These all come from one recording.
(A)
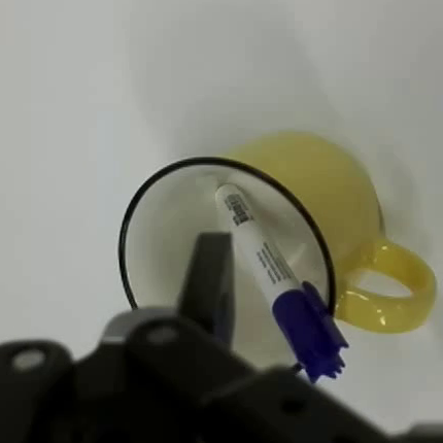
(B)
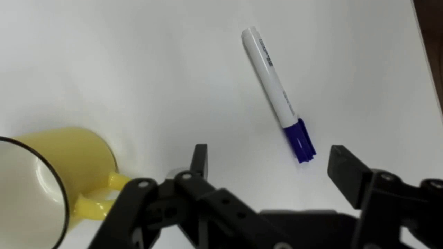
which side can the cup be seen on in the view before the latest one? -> Right
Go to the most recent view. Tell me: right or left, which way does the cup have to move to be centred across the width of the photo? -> Right
